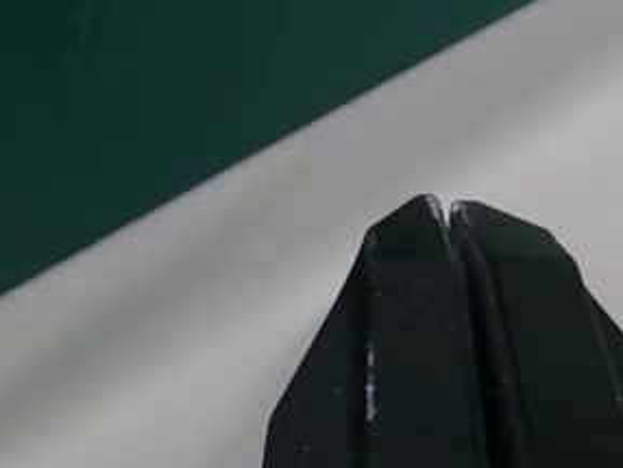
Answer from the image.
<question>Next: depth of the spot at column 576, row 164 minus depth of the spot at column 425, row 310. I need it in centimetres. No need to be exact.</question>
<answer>Roughly 8 cm farther from the camera.</answer>
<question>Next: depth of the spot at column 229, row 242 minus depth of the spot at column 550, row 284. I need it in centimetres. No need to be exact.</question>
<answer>Roughly 7 cm farther from the camera.</answer>
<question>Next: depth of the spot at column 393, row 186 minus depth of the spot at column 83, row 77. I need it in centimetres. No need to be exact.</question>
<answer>Roughly 3 cm farther from the camera.</answer>
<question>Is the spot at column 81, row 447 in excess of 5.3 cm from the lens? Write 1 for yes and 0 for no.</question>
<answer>1</answer>
